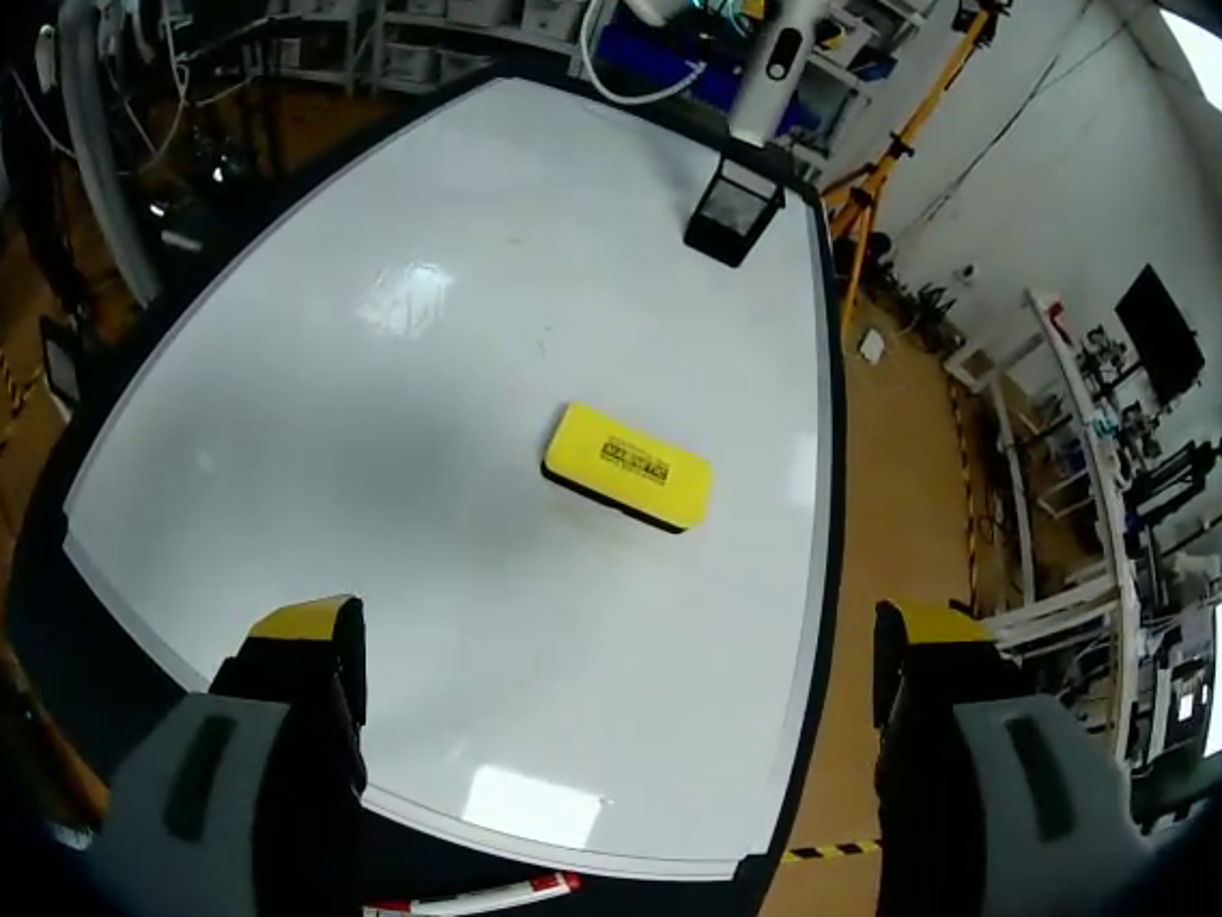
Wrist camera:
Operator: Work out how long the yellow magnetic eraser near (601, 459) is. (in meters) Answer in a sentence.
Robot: The actual length of the yellow magnetic eraser near (601, 459) is close to 0.111 m.
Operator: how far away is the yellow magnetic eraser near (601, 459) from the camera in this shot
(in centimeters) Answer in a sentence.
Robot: In camera coordinates, the yellow magnetic eraser near (601, 459) has a depth of 28.9 cm.
